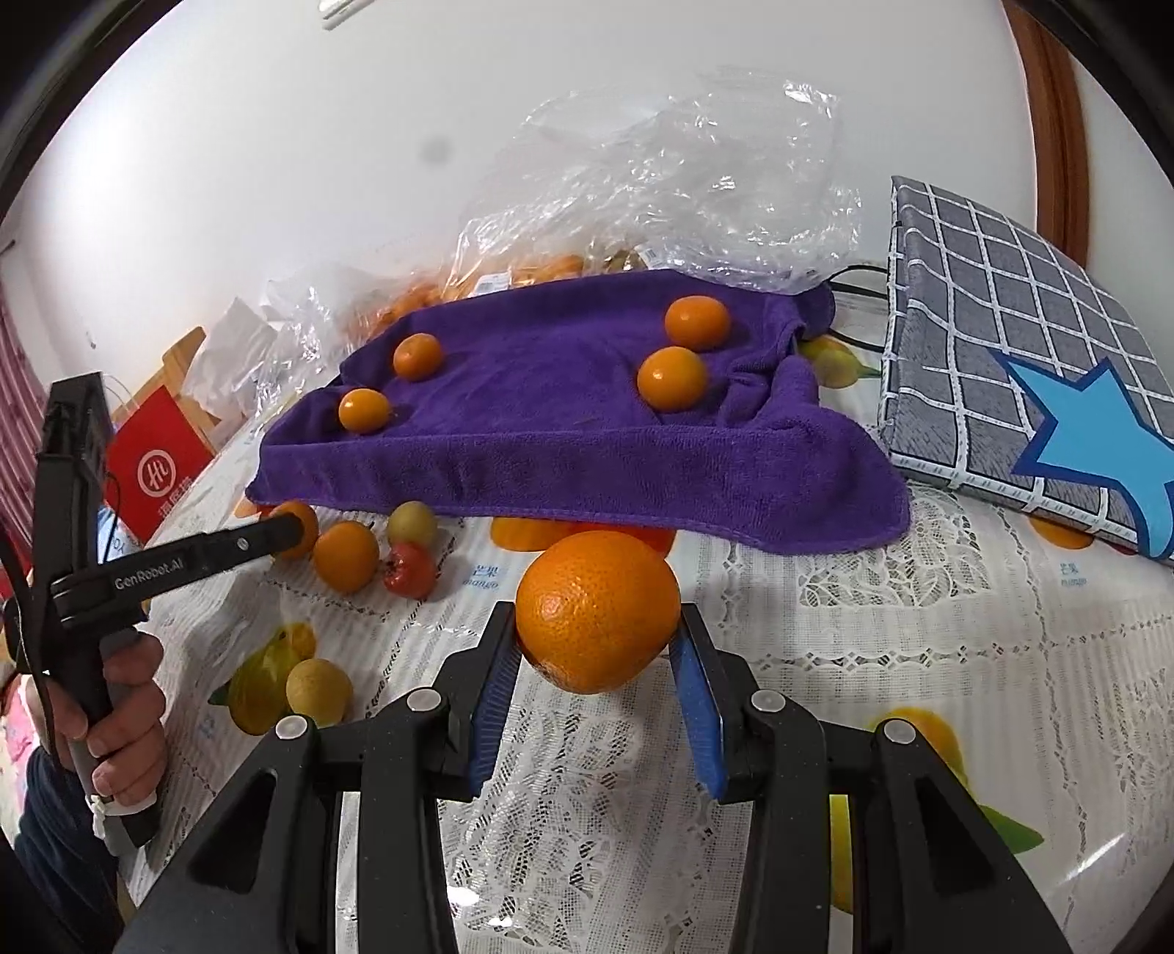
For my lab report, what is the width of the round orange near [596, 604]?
~4.0 centimetres
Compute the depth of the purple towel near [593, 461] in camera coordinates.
~17.1 centimetres
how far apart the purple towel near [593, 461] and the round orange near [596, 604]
~8.3 centimetres
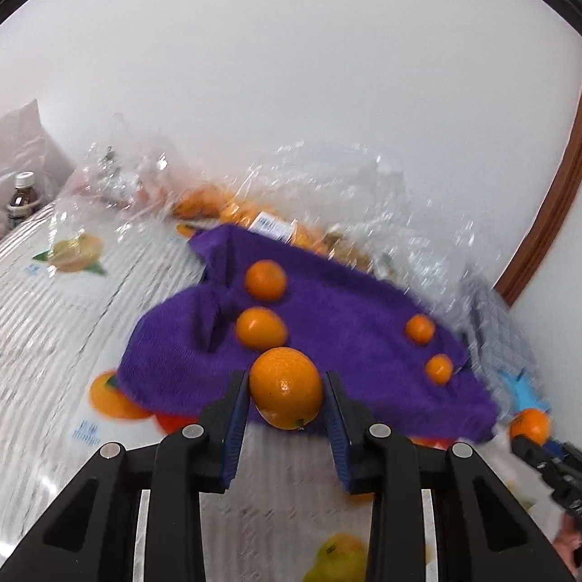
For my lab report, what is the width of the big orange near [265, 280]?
~4.1 centimetres
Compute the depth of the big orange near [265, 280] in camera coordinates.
~26.1 centimetres
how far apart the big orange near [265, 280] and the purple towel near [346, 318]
~11.1 centimetres
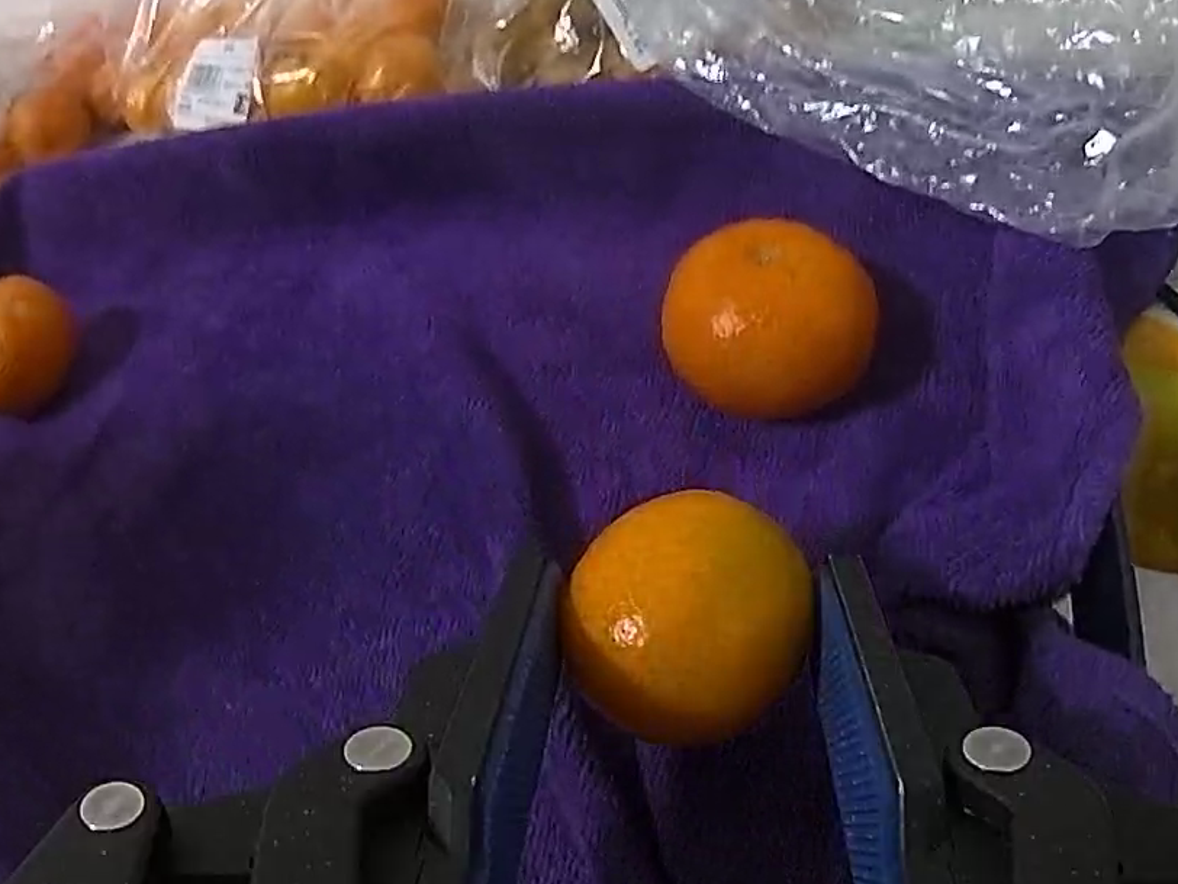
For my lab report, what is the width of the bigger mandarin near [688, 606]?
~3.2 centimetres
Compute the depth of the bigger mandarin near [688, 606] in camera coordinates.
~10.3 centimetres
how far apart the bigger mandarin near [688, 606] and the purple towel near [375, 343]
~13.0 centimetres
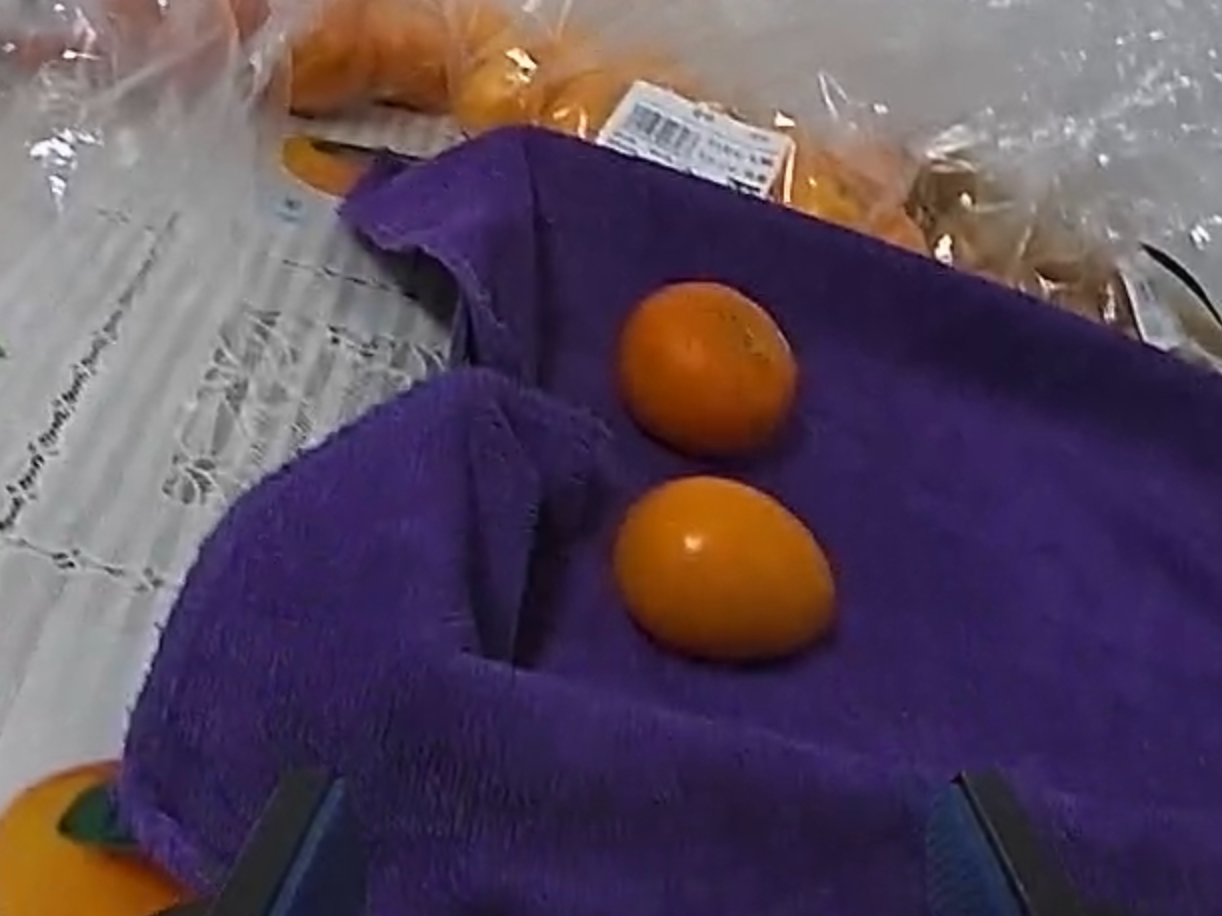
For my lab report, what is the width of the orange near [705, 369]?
~4.1 centimetres
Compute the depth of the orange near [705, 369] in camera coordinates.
~26.6 centimetres
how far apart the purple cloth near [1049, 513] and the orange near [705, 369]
~11.7 centimetres
